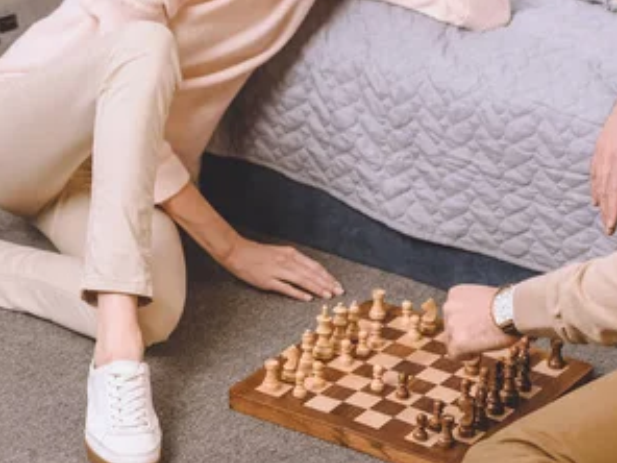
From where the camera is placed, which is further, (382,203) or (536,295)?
(382,203)

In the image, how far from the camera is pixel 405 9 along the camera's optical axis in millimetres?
2166

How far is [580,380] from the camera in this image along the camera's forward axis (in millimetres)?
1926

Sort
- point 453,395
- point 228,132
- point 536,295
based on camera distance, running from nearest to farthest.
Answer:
point 536,295
point 453,395
point 228,132

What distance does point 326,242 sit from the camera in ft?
7.57

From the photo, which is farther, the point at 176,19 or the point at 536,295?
the point at 176,19

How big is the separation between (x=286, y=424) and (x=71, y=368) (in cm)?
32

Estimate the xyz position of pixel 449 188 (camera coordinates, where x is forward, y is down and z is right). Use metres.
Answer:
(2.08, -0.06, 0.19)

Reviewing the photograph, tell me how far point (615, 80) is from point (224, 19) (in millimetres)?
528

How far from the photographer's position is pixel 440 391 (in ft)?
6.16

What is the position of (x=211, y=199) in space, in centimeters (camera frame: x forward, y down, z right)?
(243, -5, -15)

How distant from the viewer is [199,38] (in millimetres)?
2081

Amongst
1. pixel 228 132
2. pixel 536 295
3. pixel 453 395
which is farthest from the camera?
pixel 228 132

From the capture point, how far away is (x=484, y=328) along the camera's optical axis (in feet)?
5.11

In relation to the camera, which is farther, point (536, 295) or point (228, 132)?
point (228, 132)

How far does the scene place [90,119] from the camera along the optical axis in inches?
76.9

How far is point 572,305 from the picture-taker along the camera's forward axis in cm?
147

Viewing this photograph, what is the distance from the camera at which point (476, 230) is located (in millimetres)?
2073

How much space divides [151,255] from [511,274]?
495 mm

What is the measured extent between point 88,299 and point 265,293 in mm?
360

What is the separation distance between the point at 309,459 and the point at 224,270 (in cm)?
53

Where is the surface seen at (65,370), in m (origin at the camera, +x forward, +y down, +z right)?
(2.01, 0.18, -0.32)

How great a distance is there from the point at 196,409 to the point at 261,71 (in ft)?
1.82
